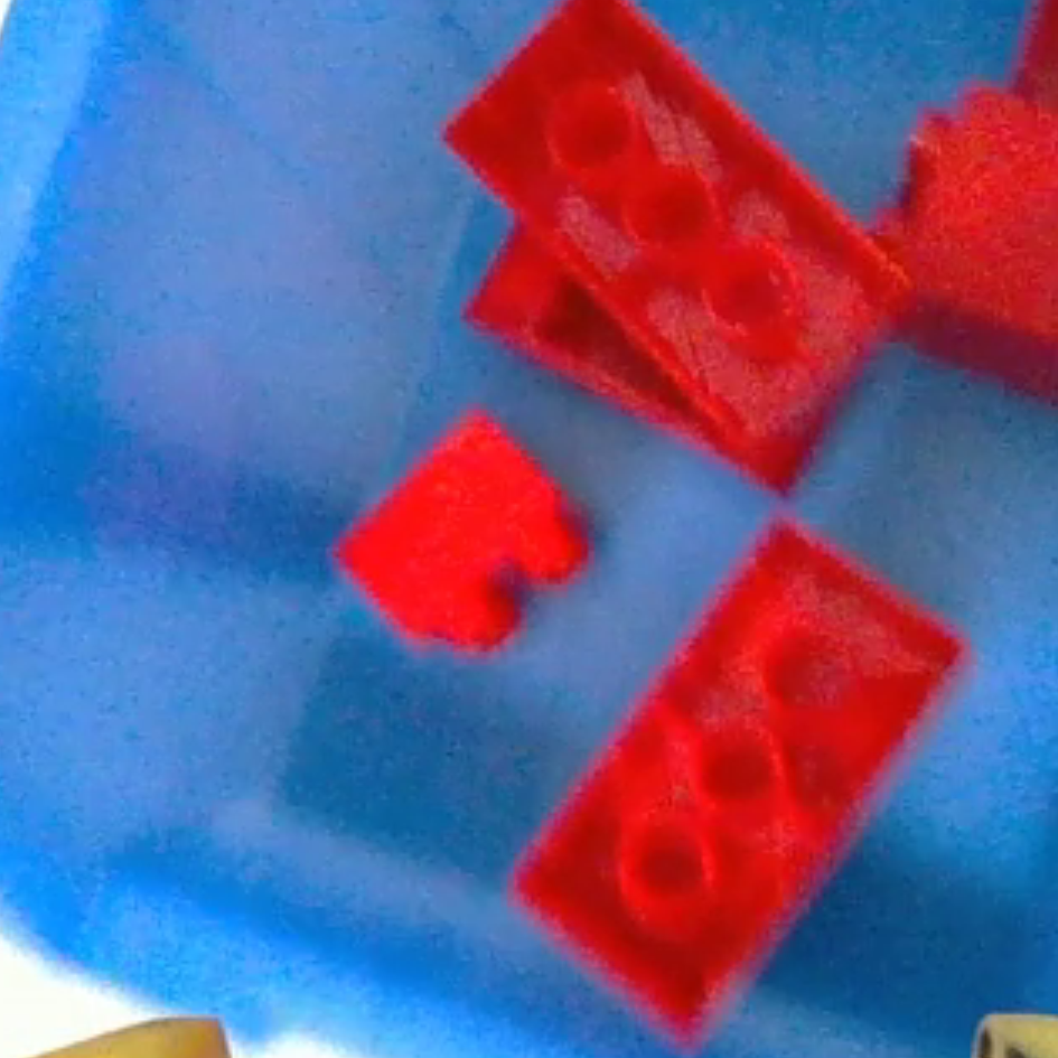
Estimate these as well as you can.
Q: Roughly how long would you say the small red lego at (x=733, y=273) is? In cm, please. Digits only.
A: 6.5
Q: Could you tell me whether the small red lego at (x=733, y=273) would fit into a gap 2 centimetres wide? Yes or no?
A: No.
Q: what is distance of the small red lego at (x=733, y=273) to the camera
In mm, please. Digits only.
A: 180
